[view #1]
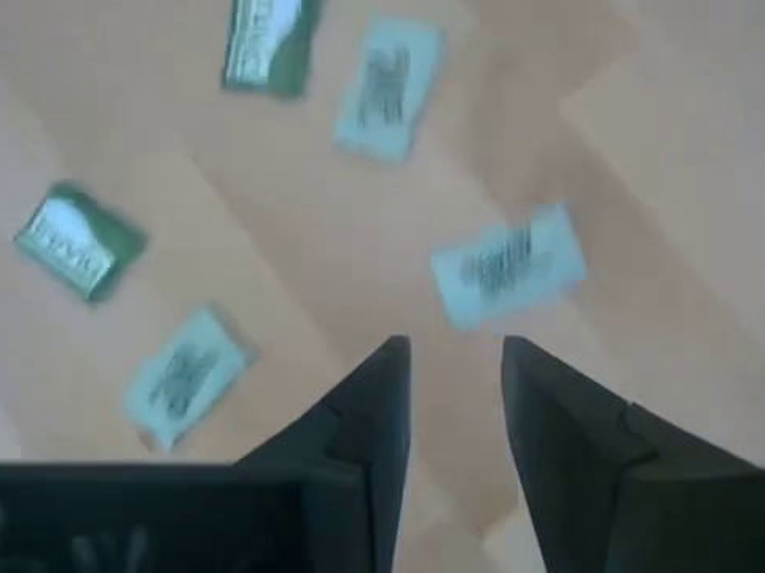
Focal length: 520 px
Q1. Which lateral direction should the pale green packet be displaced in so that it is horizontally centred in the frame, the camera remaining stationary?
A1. right

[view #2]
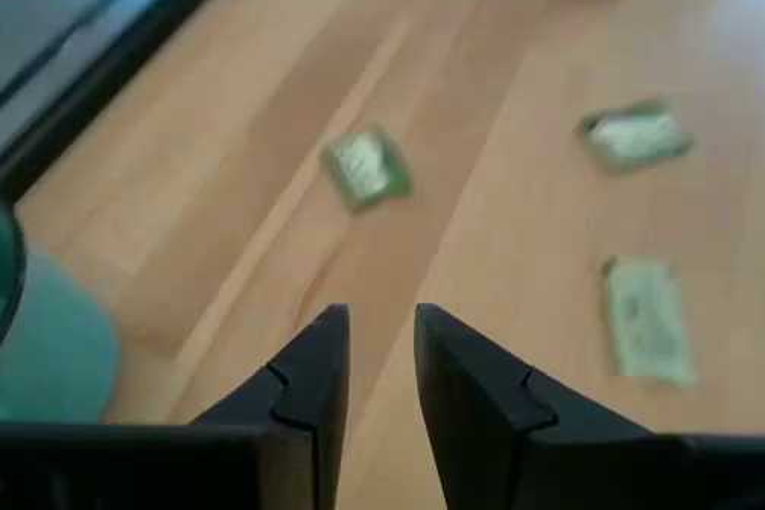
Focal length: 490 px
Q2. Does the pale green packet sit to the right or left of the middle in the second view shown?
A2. right

